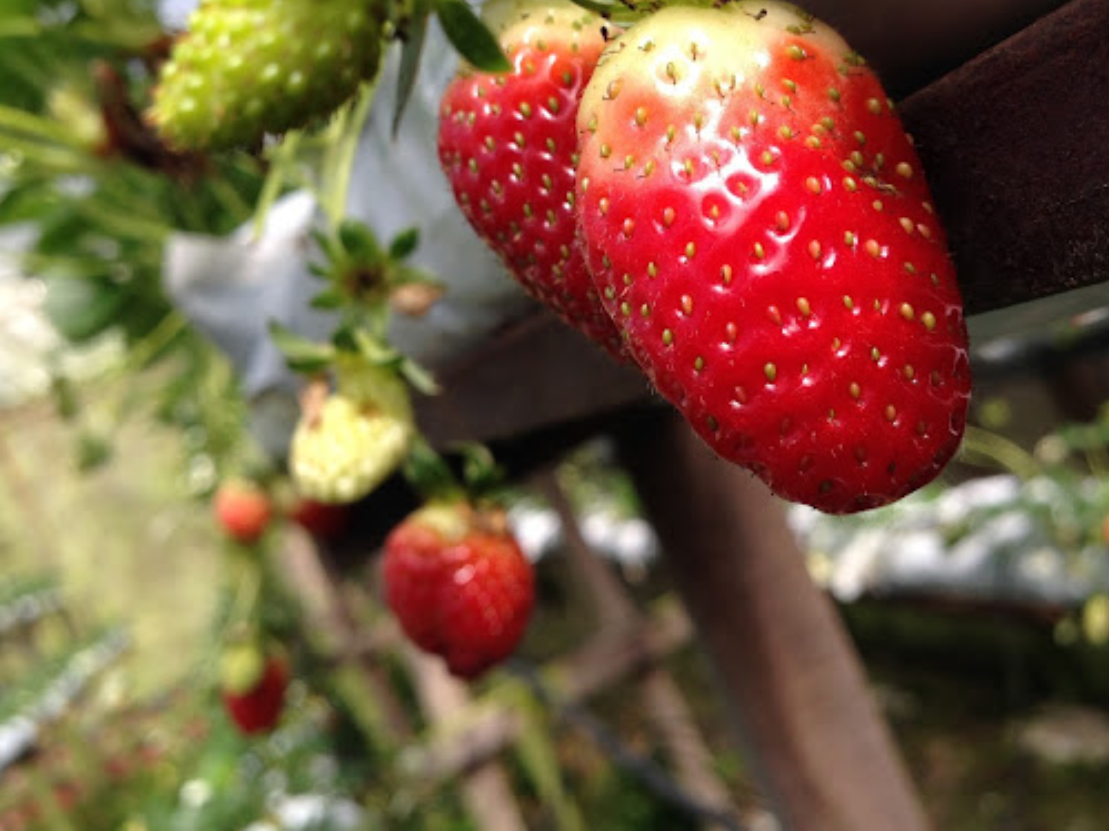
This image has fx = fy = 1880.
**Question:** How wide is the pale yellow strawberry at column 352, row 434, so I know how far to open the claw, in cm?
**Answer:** 1.7 cm

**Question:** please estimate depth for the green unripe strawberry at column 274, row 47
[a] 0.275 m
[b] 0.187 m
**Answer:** b

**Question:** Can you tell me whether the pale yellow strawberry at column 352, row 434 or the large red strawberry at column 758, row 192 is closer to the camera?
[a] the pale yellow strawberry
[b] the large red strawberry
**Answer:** b

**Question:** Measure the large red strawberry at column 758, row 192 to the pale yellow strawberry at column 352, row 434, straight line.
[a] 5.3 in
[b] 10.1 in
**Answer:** a

